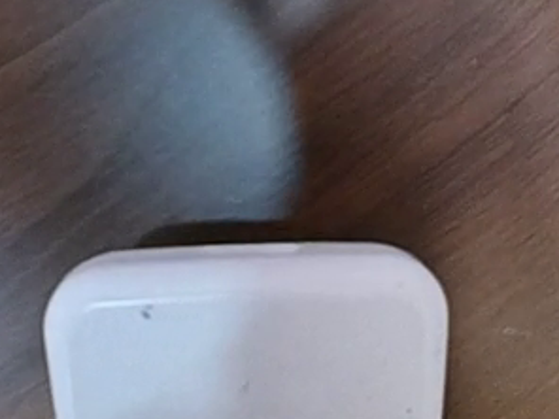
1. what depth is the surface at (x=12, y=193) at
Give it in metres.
0.114 metres.
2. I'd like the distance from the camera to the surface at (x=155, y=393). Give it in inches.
3.1 inches.
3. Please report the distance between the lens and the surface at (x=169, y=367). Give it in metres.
0.080 metres.
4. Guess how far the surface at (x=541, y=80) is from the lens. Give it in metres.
0.104 metres.
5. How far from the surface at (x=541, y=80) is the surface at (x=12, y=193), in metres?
0.099 metres.
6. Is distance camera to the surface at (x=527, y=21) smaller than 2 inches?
No.
